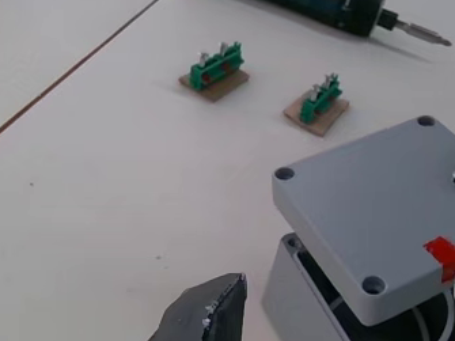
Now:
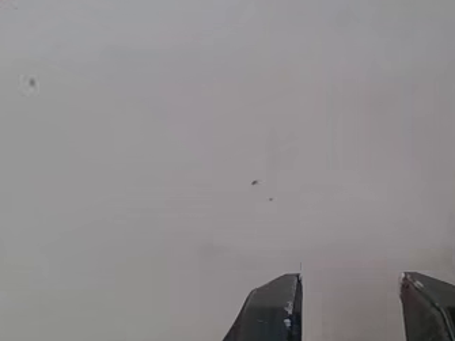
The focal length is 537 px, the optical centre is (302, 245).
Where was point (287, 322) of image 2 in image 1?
on the gripper
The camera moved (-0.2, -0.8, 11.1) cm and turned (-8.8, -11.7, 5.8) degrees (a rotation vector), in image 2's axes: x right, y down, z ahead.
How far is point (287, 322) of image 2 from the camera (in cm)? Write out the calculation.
Same point in image 1: it moves with the camera, so can't triangulate
Estimated depth ≈ 7.4 cm
